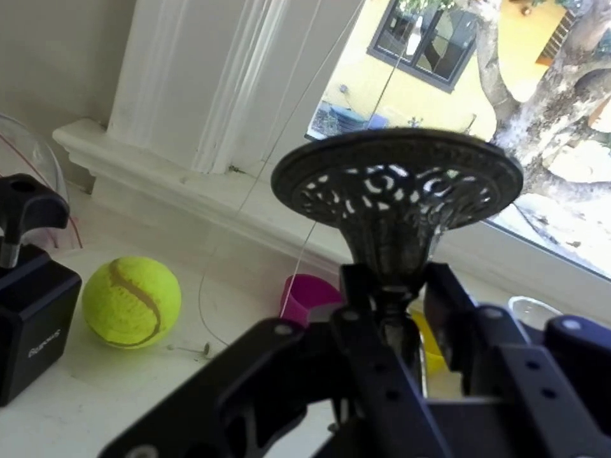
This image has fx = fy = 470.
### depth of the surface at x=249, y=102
0.449 meters

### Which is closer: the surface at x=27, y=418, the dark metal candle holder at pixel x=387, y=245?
The dark metal candle holder at pixel x=387, y=245

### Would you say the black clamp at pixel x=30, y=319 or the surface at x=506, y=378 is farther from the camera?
The black clamp at pixel x=30, y=319

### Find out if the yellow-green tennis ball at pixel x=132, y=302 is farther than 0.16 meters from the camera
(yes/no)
Yes

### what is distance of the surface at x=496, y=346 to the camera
0.104 meters

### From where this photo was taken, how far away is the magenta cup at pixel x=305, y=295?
0.445 meters

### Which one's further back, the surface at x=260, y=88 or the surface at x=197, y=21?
The surface at x=260, y=88

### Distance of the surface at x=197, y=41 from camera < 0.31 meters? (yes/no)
No

